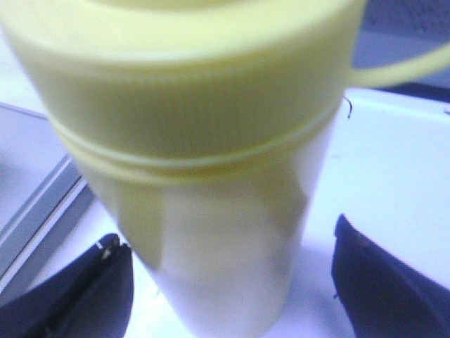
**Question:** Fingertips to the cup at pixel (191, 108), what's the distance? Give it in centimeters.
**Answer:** approximately 6.2 centimeters

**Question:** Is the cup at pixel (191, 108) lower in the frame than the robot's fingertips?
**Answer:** no

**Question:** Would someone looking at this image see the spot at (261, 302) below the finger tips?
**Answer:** yes

